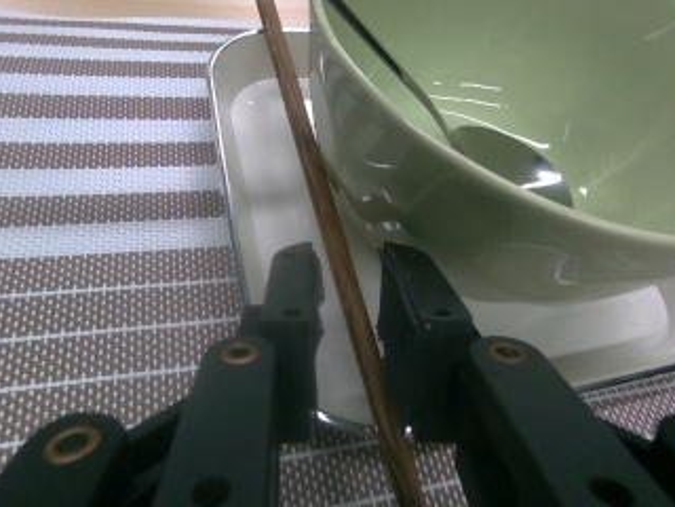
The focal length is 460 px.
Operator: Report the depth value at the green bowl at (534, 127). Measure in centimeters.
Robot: I'd say 17.0cm.
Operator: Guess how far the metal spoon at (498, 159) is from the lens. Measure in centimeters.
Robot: Roughly 16.2cm.
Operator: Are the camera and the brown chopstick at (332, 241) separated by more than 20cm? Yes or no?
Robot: no
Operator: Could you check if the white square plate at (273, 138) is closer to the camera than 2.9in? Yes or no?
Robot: no
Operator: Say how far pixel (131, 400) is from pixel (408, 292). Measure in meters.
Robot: Looks like 0.075m.
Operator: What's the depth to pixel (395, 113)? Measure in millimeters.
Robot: Depth: 83mm.
